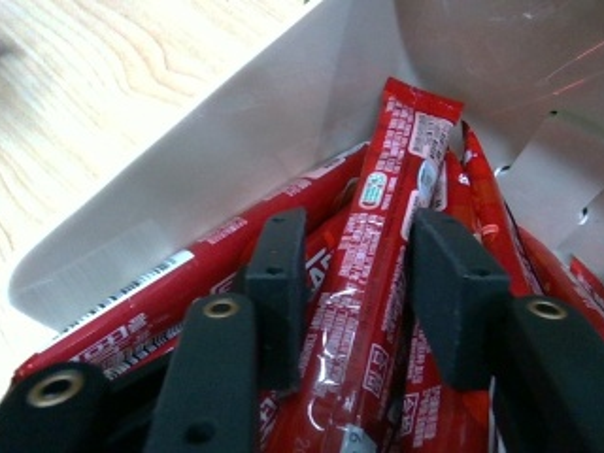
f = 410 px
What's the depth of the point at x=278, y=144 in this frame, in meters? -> About 0.115 meters.
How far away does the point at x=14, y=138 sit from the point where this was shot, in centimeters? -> About 23.8 centimeters.
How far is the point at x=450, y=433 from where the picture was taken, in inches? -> About 2.7 inches.
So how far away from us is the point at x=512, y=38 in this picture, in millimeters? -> About 111 millimeters.
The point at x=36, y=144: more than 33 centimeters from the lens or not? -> No.
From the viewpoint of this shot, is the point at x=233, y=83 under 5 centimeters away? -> No.
